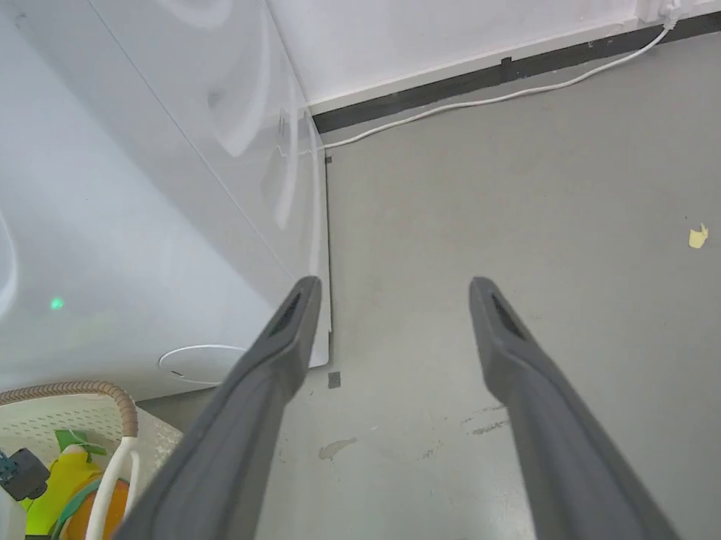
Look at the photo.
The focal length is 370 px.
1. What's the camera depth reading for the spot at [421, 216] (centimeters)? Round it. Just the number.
59
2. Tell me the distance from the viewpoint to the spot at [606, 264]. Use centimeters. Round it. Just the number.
46
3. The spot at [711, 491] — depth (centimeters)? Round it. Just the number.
31
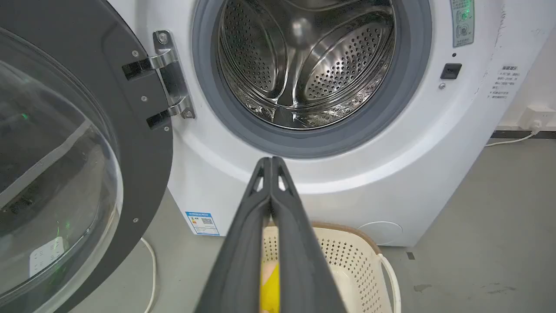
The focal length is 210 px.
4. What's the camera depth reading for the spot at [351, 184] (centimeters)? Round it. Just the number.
43
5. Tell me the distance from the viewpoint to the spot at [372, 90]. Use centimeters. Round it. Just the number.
37
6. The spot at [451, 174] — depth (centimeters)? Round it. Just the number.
37
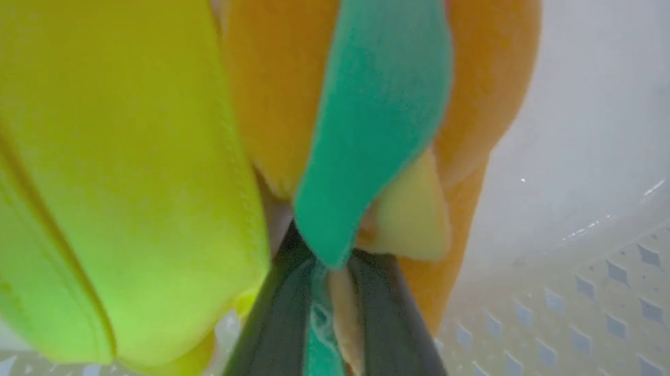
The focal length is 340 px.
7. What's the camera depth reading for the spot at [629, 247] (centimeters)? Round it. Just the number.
12
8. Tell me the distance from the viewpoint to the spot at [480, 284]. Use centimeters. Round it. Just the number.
14
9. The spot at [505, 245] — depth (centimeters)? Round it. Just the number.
14
